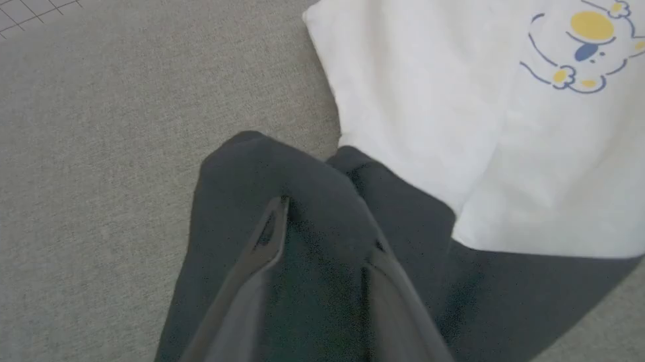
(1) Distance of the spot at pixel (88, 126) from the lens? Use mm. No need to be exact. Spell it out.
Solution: One hundred ninety-nine millimetres
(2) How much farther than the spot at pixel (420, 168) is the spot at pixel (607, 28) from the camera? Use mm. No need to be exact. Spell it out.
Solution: Thirty-seven millimetres
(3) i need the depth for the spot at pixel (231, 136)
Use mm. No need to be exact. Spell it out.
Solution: One hundred eighty-one millimetres
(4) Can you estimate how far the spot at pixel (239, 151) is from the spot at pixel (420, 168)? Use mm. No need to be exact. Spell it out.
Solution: Eighty-three millimetres
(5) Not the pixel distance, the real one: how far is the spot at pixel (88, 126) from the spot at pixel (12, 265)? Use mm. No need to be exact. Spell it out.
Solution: Ninety-two millimetres
